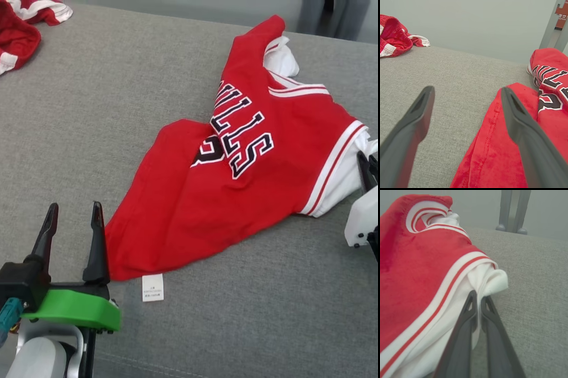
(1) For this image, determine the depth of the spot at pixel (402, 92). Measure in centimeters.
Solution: 27.4
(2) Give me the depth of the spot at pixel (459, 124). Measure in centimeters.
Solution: 23.9
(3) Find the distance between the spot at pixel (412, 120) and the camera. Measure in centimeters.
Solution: 7.5
